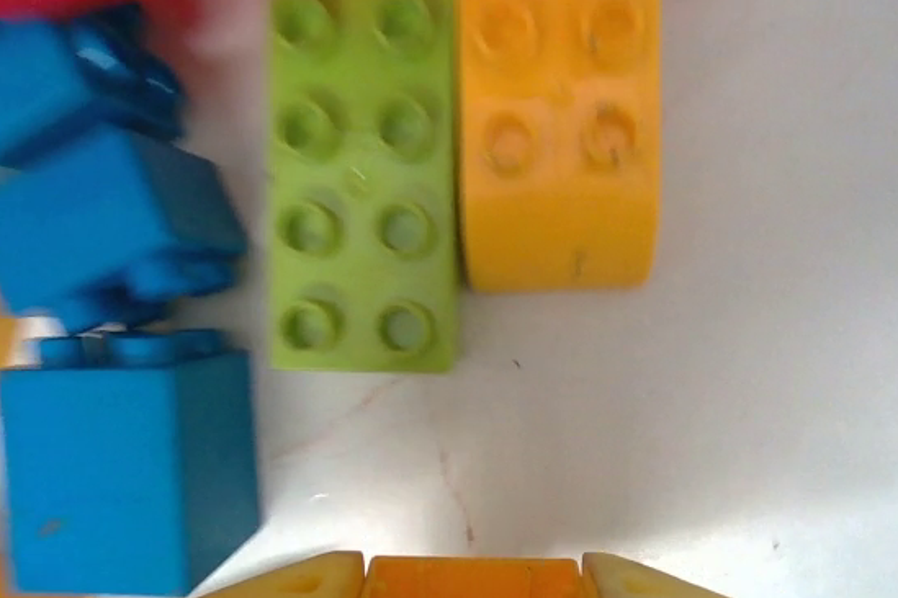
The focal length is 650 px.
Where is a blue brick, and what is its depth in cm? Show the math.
Location: (126, 464)
Edge pixels: (121, 367), (137, 595)
Apparent size = sqrt((137 - 121)^2 + (595 - 367)^2) = 229 px
Physical size ≈ 3.8 cm
Depth = focal length * physical size / apparent size = 650 * 3.8 / 229 = 10.8 cm
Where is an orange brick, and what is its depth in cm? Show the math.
Location: (560, 131)
Edge pixels: (462, 129), (660, 129)
Apparent size = 660 - 462 = 198 px
Physical size ≈ 3.2 cm
Depth = focal length * physical size / apparent size = 650 * 3.2 / 198 = 10.5 cm
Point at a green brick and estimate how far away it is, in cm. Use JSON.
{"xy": [365, 178], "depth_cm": 10.6}
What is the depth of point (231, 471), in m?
0.121
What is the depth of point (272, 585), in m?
0.080
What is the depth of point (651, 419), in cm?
12.4
